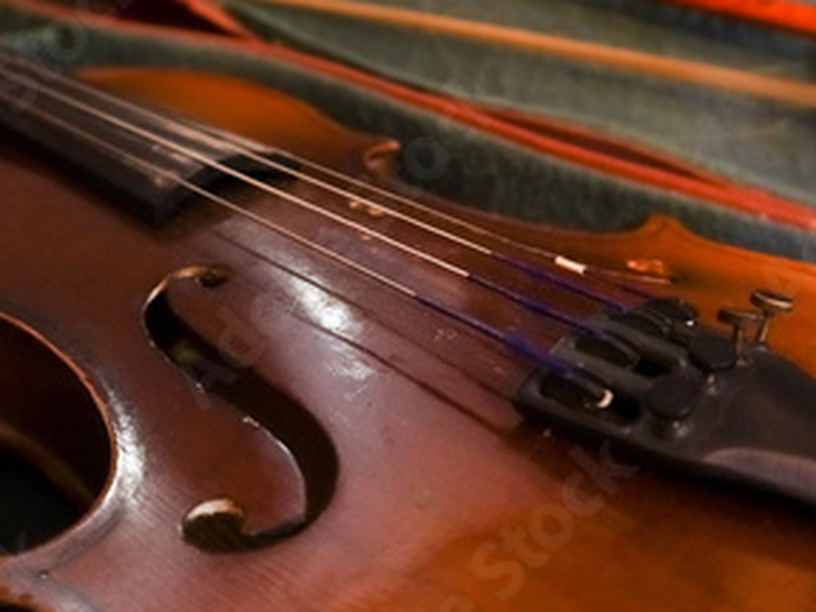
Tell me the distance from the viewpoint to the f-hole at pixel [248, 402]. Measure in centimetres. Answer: 31.2
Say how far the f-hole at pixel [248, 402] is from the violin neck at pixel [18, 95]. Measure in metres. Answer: 0.196
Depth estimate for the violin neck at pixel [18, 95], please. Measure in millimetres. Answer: 444
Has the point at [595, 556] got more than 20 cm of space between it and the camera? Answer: Yep.
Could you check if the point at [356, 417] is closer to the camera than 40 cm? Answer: Yep.
